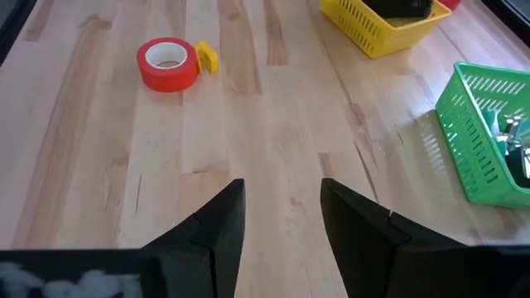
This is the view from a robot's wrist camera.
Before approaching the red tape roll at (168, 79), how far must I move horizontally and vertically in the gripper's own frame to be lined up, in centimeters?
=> left by 10.8 and up by 2.6
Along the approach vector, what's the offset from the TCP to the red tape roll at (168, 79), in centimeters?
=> 18.7
